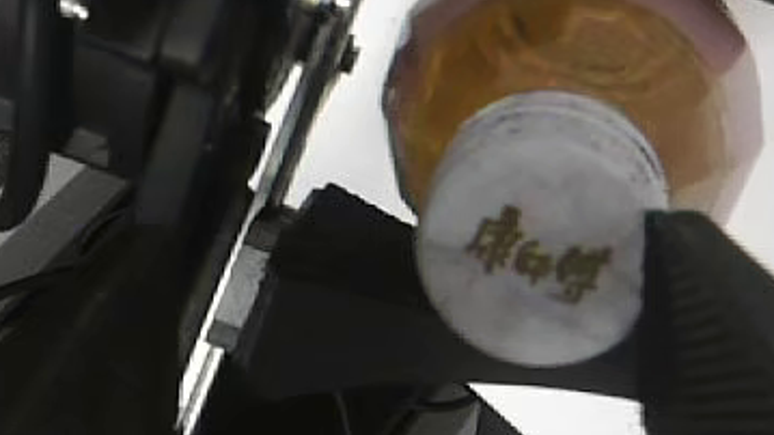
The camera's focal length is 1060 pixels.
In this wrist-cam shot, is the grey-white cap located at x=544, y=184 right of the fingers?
yes
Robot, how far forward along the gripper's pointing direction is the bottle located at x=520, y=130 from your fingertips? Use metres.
0.011m
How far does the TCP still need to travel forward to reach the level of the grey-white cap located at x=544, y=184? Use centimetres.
0.6cm
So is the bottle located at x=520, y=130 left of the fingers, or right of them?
right
